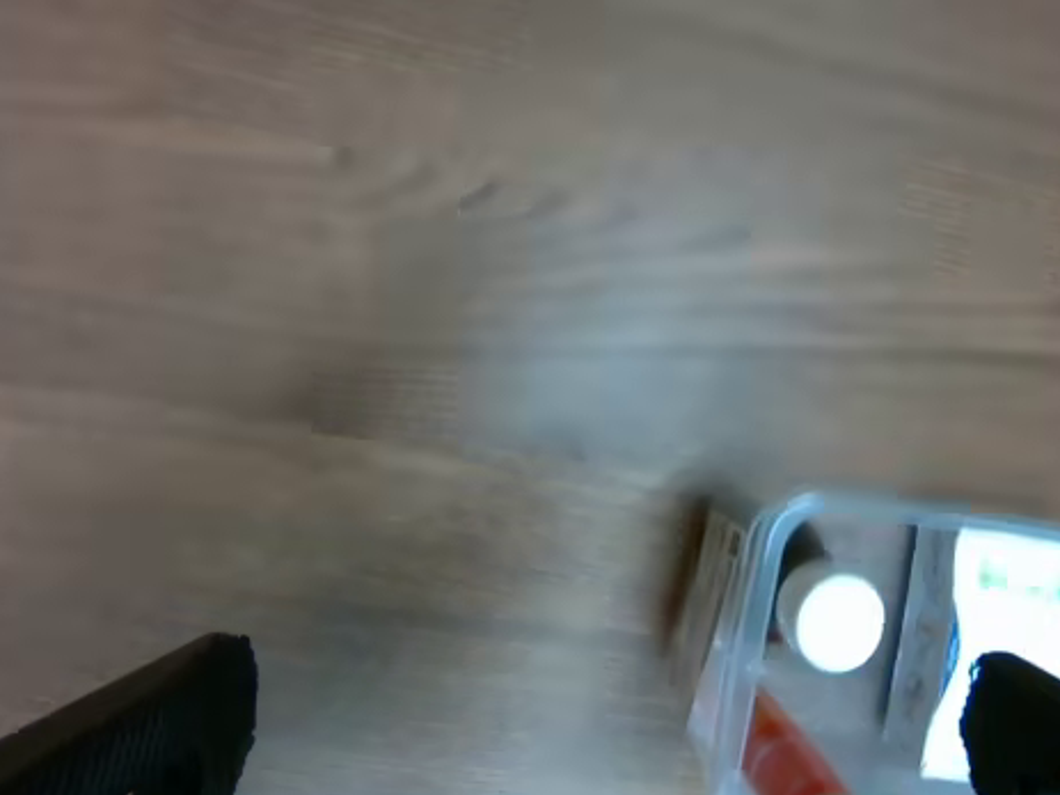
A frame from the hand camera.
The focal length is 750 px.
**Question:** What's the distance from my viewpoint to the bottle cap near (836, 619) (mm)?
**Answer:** Roughly 234mm

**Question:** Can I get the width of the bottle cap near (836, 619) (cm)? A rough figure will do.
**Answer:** Roughly 4cm

